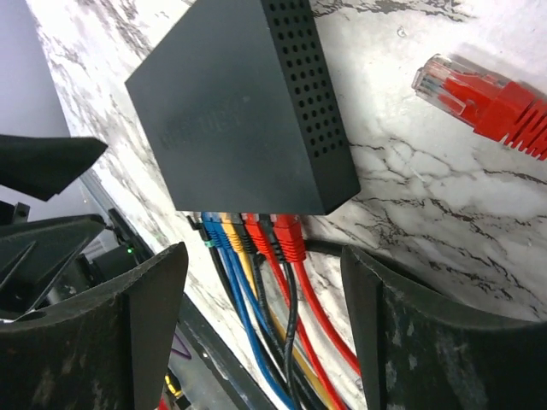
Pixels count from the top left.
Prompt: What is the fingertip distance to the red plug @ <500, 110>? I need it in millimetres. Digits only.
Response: 100

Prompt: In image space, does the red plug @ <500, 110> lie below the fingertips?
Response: no

